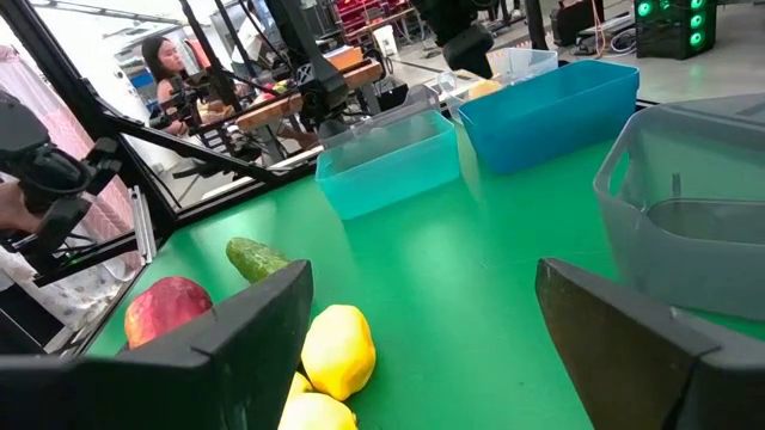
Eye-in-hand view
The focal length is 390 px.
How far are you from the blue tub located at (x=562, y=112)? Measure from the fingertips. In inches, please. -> From the end effector fingertips to the blue tub located at (x=562, y=112) it is 16.9 in.
